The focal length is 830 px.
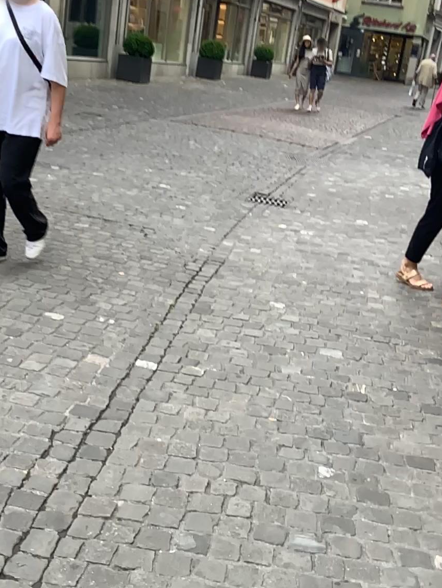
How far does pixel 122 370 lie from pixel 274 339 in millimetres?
901

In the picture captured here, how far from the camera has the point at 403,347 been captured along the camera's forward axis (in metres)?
4.13

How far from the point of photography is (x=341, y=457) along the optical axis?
9.50ft

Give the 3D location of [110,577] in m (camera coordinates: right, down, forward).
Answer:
(-0.28, 0.72, 2.10)

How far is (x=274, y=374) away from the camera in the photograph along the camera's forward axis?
3587 mm

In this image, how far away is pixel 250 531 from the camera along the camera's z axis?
7.81 ft

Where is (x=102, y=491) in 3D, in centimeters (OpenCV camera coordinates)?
(-36, 60, 250)

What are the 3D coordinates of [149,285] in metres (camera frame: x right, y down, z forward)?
(-0.40, -0.05, 4.61)

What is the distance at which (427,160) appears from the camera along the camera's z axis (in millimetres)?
4970

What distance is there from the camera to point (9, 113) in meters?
4.23

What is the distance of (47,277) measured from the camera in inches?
175

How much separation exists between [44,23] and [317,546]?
9.79 feet

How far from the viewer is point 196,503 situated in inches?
98.3

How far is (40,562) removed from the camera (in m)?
2.12
